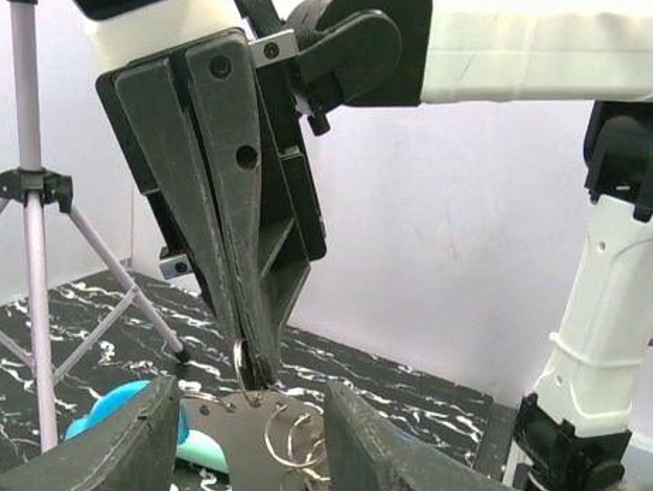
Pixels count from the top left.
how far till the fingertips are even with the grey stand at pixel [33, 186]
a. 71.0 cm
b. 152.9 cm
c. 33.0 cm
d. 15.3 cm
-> c. 33.0 cm
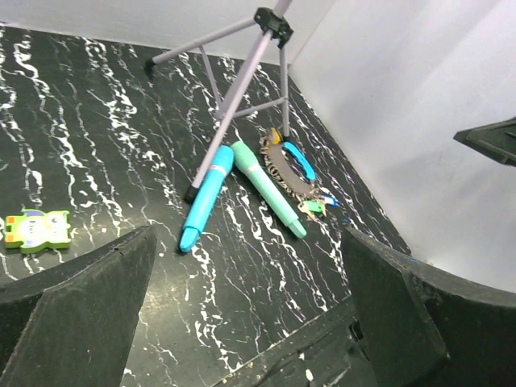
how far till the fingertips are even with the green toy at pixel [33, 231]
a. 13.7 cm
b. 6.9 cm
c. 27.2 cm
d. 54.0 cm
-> a. 13.7 cm
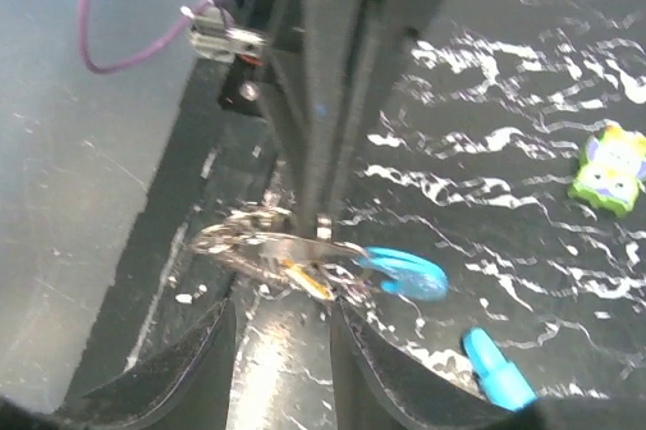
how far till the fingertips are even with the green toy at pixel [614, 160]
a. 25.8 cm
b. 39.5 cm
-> a. 25.8 cm
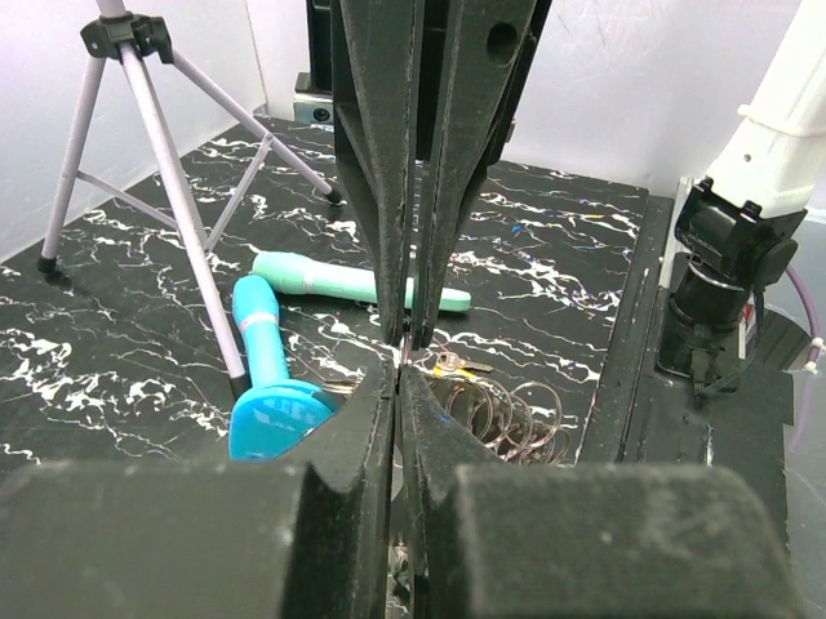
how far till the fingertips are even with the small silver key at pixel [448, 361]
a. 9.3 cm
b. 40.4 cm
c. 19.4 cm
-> c. 19.4 cm
